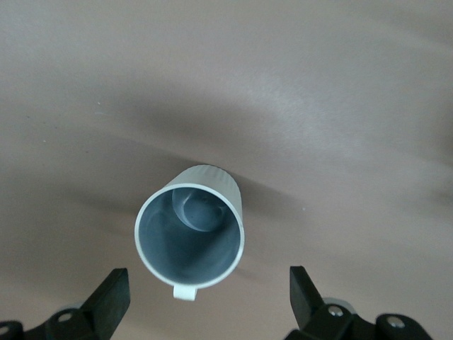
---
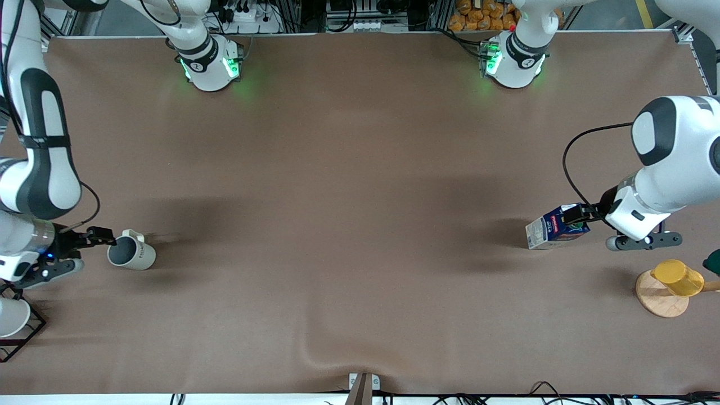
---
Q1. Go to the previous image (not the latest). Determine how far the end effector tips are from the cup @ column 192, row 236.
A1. 11.4 centimeters in a straight line.

